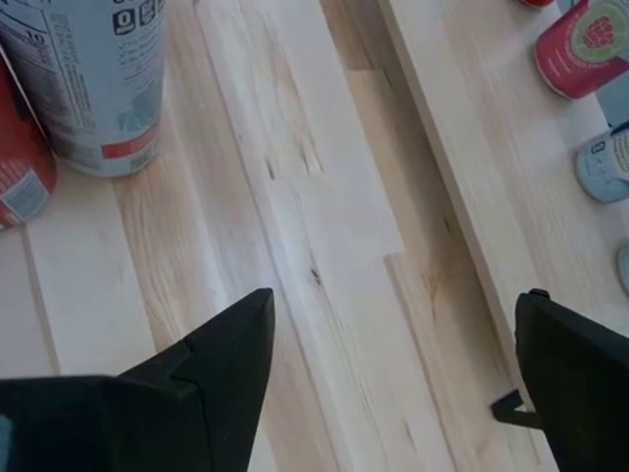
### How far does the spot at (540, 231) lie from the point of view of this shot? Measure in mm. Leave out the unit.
297

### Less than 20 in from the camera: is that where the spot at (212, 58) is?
yes

